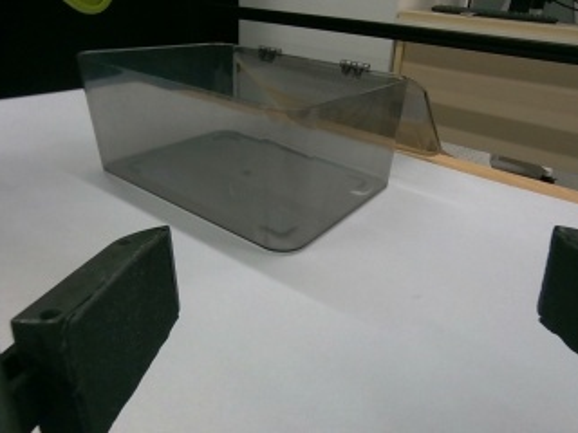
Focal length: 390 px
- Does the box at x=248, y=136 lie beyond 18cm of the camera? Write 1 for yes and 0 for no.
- 1
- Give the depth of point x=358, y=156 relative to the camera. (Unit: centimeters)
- The z-distance from the camera to point x=358, y=156 is 29.0cm.
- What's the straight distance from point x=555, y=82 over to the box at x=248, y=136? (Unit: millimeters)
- Measured in 3D, the distance from point x=555, y=82 to the box at x=248, y=136 is 1299mm.
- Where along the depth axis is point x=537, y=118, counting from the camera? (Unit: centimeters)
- The range from the camera to point x=537, y=118 is 122.2cm.
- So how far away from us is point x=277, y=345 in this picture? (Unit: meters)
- From the viewpoint of this photo, point x=277, y=345 is 0.197m away.
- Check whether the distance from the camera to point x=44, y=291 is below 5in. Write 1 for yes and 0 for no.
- 0
